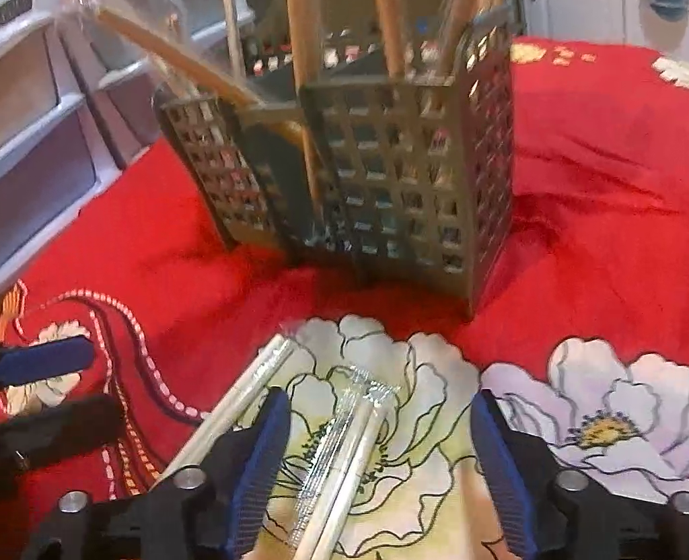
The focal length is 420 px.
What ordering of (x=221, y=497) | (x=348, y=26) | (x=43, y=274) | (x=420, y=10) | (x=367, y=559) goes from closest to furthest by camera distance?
(x=221, y=497) < (x=367, y=559) < (x=420, y=10) < (x=348, y=26) < (x=43, y=274)

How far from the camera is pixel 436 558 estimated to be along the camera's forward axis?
108 millimetres

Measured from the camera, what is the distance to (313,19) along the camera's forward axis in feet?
0.400

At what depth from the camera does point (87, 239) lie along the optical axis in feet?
1.148

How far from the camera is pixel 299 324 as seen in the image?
19.7 centimetres

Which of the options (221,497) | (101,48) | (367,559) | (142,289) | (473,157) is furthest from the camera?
(101,48)

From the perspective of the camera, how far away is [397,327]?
182 millimetres

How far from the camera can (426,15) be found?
0.162 metres

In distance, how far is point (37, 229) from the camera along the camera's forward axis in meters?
0.563

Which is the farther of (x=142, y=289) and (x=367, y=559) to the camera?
(x=142, y=289)

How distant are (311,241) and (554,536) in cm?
18.6

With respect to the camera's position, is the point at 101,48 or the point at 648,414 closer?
the point at 648,414

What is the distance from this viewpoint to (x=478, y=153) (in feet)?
0.460

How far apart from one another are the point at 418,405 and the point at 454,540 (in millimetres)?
55

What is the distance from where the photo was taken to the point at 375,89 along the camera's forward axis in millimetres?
130

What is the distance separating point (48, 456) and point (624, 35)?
1.826 metres

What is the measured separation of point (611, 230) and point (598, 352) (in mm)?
75

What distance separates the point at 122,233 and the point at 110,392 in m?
0.180

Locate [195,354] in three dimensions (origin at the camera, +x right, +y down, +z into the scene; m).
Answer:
(-0.077, 0.037, 0.201)

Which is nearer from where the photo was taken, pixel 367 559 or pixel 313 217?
pixel 367 559

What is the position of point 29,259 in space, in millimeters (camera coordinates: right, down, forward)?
(-517, -39, 531)

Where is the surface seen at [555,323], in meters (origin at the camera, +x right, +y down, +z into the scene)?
(0.090, 0.018, 0.159)

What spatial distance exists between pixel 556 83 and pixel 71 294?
0.477 metres
